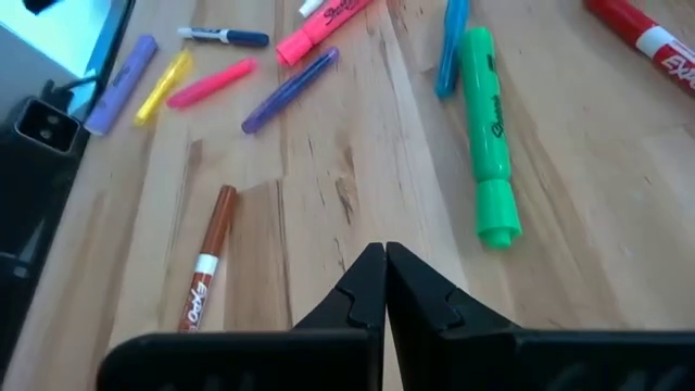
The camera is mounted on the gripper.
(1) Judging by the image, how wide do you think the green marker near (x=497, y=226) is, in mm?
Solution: Approximately 16 mm.
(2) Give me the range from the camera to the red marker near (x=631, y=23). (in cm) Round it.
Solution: It's 17 cm away.
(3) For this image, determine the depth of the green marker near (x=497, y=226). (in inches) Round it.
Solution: I'd estimate 6 in.
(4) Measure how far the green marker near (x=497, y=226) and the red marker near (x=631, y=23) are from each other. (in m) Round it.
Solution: roughly 0.13 m
